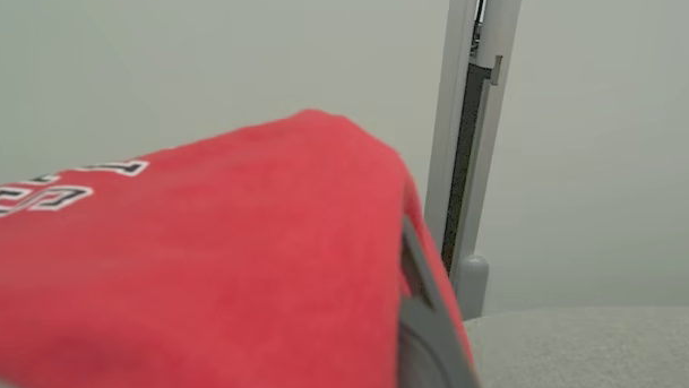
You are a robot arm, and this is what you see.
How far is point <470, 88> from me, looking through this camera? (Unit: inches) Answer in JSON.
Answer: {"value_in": 24.7}
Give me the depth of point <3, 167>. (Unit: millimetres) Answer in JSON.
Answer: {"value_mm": 613}
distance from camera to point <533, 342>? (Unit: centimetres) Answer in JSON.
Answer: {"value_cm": 39.5}
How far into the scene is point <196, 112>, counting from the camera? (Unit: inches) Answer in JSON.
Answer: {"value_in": 23.9}
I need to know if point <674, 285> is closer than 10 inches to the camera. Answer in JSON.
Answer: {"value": false}
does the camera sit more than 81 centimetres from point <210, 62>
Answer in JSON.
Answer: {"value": false}
